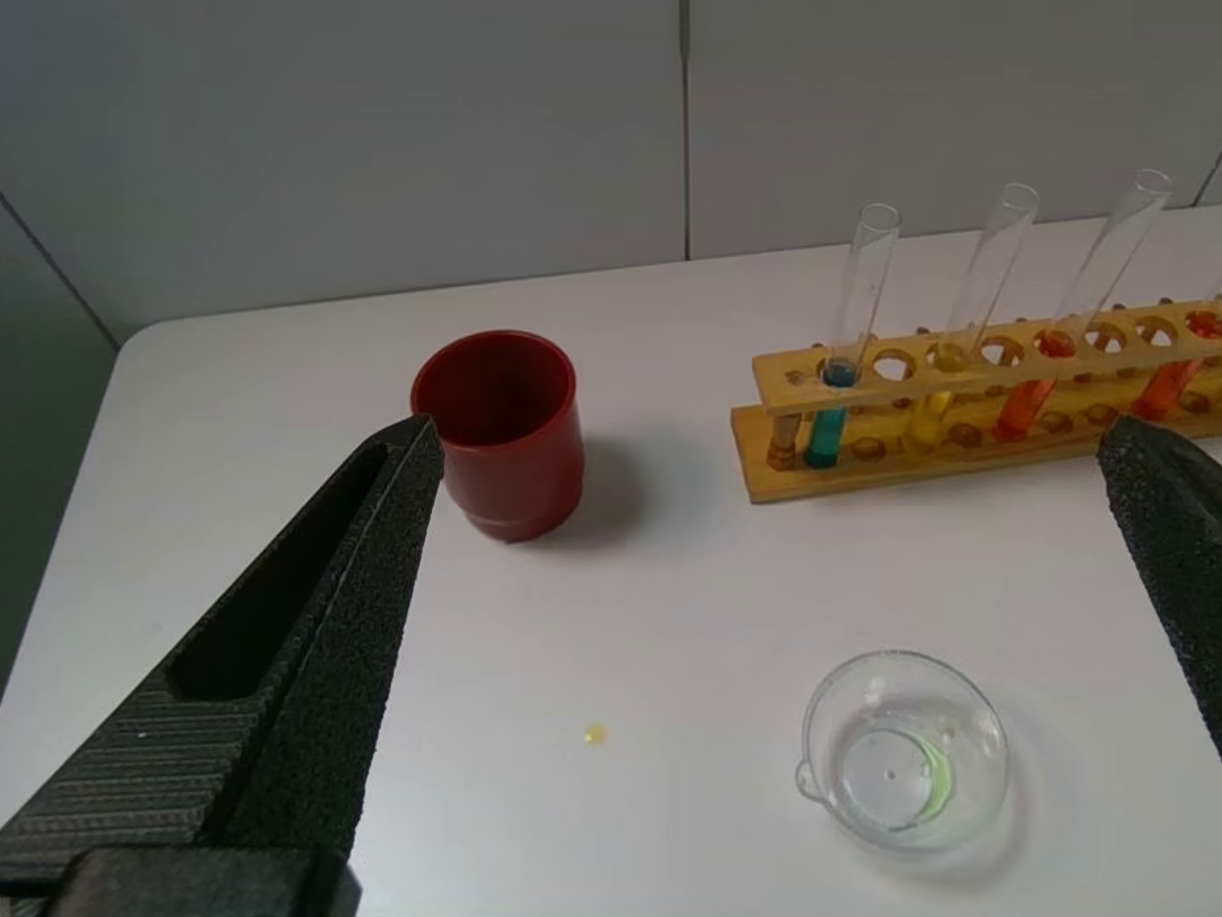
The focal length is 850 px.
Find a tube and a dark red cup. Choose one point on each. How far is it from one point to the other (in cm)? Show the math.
Tube: pixel (842, 351), depth: about 43.5 cm
Dark red cup: pixel (495, 384), depth: about 44.9 cm
Offset across the image: about 18.1 cm
Depth offset = 44.9 - 43.5 = 1.4 cm
Straight-line distance = sqrt(offset across the image^2 + depth offset^2) = sqrt(18.1^2 + 1.4^2) = 18.2 cm
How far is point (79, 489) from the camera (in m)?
0.48
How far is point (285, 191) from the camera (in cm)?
52.6
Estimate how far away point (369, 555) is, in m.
0.10
